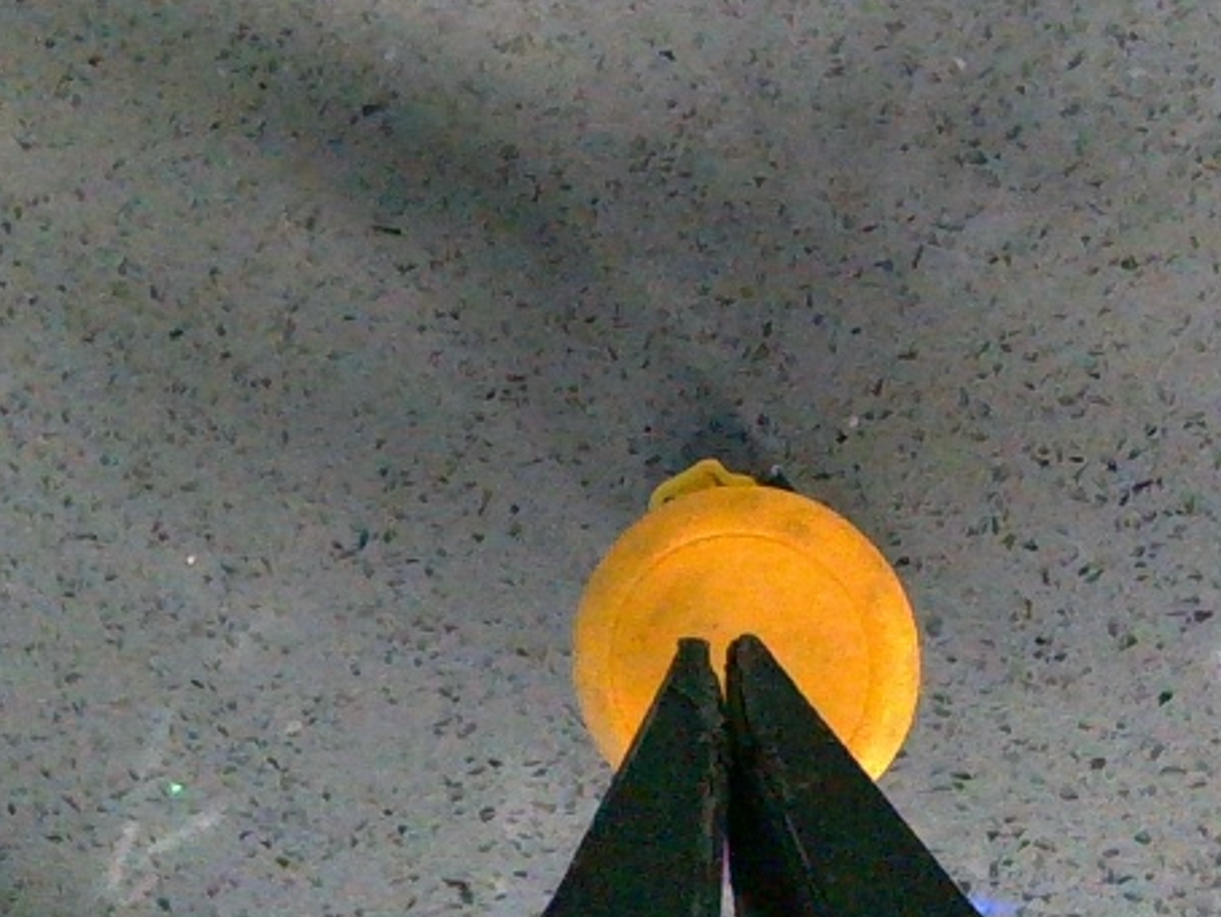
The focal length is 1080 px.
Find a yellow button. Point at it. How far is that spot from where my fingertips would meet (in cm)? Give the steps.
Where the fingertips would meet: pixel (719, 670), depth ≈ 10.0 cm
Yellow button: pixel (732, 557), depth ≈ 11.3 cm
Ahead = object depth - fingertip depth = 11.3 - 10.0 = 1.3 cm
Right of the fingertips ≈ 0.2 cm
Down from the fingertips ≈ -0.9 cm
Total distance = sqrt(ahead^2 + right^2 + down^2) = sqrt(1.3^2 + 0.2^2 + (-0.9)^2) = 1.6 cm
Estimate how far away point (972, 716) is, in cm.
17.9
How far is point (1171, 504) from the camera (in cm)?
17.5
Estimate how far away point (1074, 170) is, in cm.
18.0
